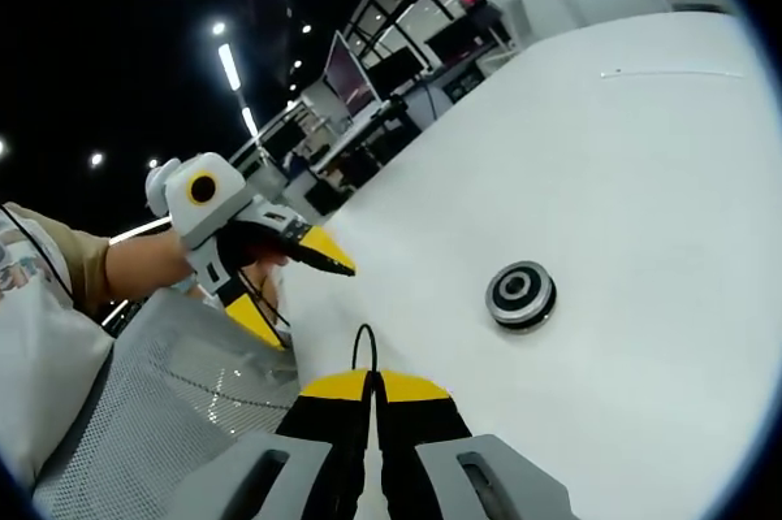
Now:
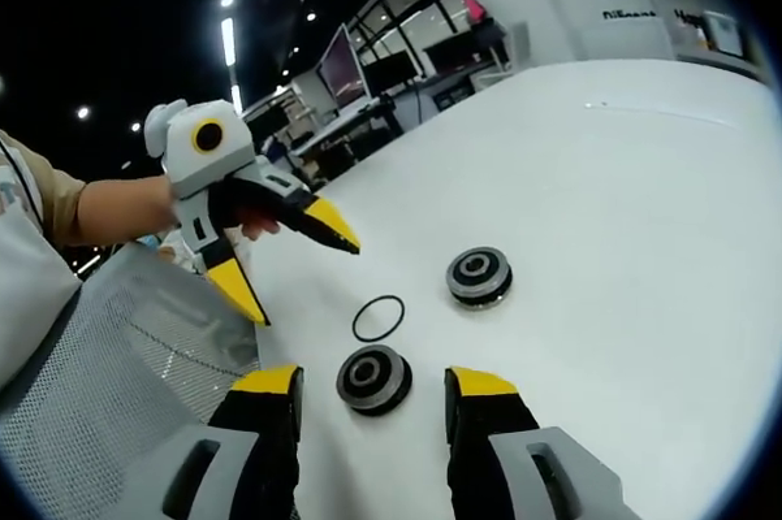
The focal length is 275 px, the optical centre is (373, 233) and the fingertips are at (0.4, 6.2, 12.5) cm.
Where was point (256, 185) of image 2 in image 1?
[256, 224]
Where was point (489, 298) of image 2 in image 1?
[534, 320]
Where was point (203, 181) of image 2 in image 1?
[208, 229]
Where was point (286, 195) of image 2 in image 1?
[282, 230]
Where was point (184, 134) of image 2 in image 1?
[180, 191]
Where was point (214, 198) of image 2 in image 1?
[222, 242]
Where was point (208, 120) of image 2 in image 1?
[200, 174]
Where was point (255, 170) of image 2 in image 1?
[253, 210]
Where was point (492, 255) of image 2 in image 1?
[532, 271]
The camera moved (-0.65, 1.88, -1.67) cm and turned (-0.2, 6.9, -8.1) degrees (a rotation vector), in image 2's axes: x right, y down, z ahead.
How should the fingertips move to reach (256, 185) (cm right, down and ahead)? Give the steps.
In image 1: (256, 224)
Lens distortion: too large to triangulate
Estimated depth ≈ 20.3 cm
Right of the camera ≈ -9.3 cm
Down from the camera ≈ -3.8 cm
From the fingertips = (right, down, depth) − fingertips = (-9.3, -3.8, 20.3) − (0.4, 6.2, 12.5) = (-9.7, -10.0, 7.8) cm
Would closing now pinch that exact spot? no
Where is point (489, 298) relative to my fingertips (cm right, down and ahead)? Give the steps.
In image 1: (534, 320)
Lens distortion: too large to triangulate
Estimated depth ≈ 15.3 cm
Right of the camera ≈ 7.0 cm
Down from the camera ≈ 4.0 cm
From the fingertips = (right, down, depth) − fingertips = (7.0, 4.0, 15.3) − (0.4, 6.2, 12.5) = (6.6, -2.2, 2.8) cm
Would closing now pinch that exact spot? no
